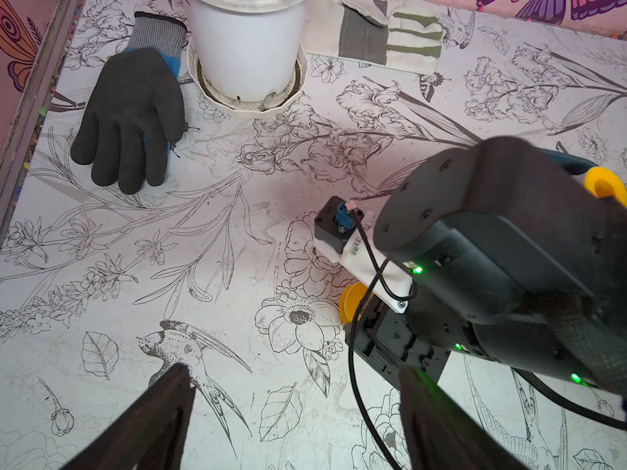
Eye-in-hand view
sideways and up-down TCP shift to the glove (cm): 20 to the left and 5 up
